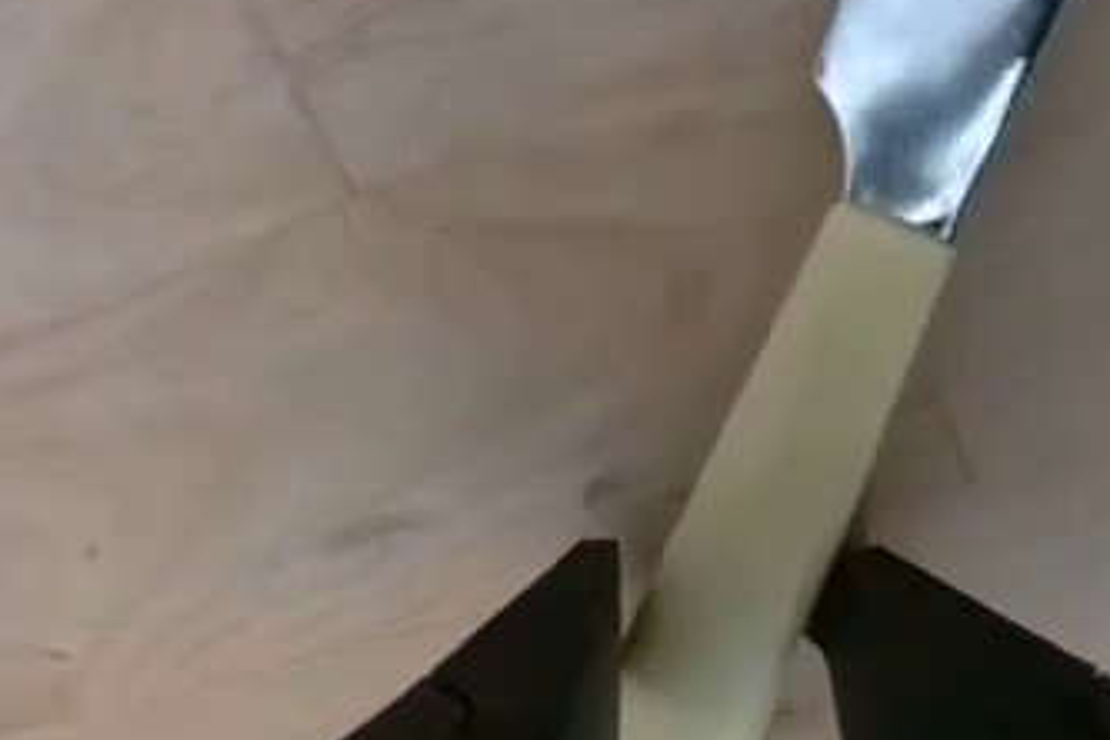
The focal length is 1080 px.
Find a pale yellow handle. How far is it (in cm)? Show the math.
Location: (761, 528)
Edges: (659, 571), (802, 627)
Span in the image = √((802 - 659)² + (627 - 571)²) = 154 px
Physical span ≈ 1.4 cm
Depth = focal length × physical span / span in the image = 1080 × 1.4 / 154 = 9.8 cm
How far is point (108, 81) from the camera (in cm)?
10.2
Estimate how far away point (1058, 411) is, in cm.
10.2
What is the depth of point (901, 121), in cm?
8.9
